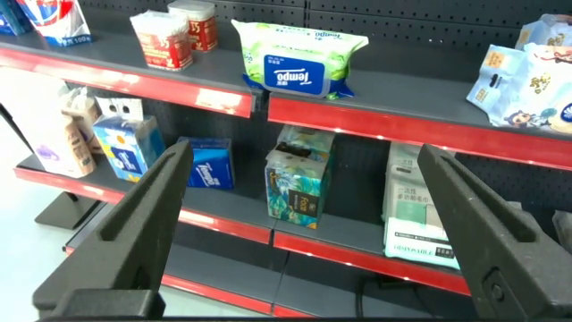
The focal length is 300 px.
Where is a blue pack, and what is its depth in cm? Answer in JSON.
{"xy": [213, 169], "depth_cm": 81.1}
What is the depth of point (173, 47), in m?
0.514
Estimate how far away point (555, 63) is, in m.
0.363
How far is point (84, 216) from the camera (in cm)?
141.1
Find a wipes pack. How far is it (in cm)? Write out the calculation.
Location: (297, 57)
Edge pixels: (292, 93), (300, 28)
Size in the image = sqrt((300 - 292)**2 + (93 - 28)**2) = 65 px
Physical size ~ 9.6 cm
Distance = focal length * physical size / size in the image = 300 * 9.6 / 65 = 44.3 cm
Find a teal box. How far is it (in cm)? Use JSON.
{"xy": [130, 139], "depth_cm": 75.6}
